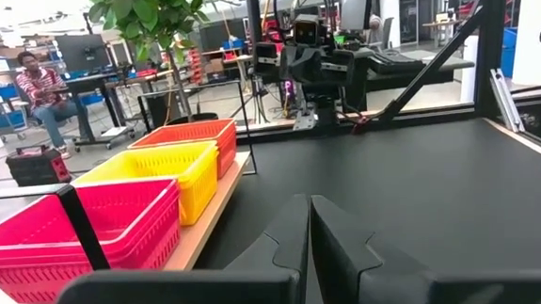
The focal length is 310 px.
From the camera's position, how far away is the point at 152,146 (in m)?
0.51

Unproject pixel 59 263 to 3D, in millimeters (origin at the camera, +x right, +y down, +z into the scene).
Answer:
(-180, 95, 264)

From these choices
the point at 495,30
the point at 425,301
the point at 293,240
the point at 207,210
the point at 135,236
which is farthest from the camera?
the point at 495,30

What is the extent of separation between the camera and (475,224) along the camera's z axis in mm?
330

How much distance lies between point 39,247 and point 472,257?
39.7cm

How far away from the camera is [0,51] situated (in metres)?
3.84

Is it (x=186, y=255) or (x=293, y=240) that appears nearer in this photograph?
(x=293, y=240)

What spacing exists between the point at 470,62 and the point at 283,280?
783mm

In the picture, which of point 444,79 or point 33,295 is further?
point 444,79

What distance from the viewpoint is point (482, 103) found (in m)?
0.62

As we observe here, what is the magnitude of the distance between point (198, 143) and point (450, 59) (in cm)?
59.5

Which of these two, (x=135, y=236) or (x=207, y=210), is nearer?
(x=135, y=236)

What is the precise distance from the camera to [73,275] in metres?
0.27

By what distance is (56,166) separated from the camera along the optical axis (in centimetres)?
318.2

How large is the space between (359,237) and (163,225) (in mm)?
277

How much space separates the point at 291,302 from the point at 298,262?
0.081 ft

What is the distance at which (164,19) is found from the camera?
1.885 feet

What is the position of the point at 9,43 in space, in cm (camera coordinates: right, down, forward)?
(-321.6, -133.6, 385.2)

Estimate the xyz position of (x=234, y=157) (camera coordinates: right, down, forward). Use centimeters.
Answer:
(-6.4, 1.0, 54.8)

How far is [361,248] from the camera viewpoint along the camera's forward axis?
0.215 feet

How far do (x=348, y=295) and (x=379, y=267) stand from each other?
1.2 cm

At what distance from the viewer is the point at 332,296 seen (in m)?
0.07

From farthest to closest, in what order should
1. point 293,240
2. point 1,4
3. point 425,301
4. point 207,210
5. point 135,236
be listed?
1. point 1,4
2. point 207,210
3. point 135,236
4. point 293,240
5. point 425,301
